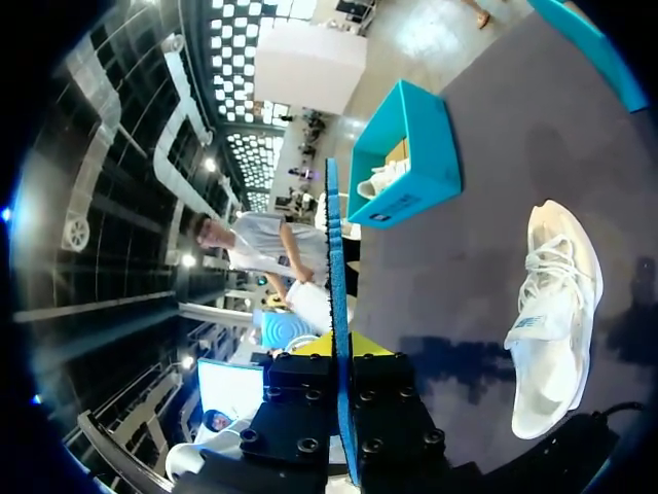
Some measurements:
farther object (the spot at pixel (192, 280) | the spot at pixel (240, 102)): spot at pixel (192, 280)
straight-line distance the spot at pixel (428, 147) to the spot at pixel (431, 274) (feet): 0.9
the spot at pixel (279, 93) camera range (feet): 14.2
sensor-to-spot at pixel (428, 147) distance (feet): 1.2
distance between the spot at pixel (192, 280) and the spot at pixel (160, 245) (feet): 6.6
the spot at pixel (255, 142) camera range (feet): 20.3
Euclidean the spot at pixel (240, 102)–the spot at pixel (255, 142) (feet): 5.3
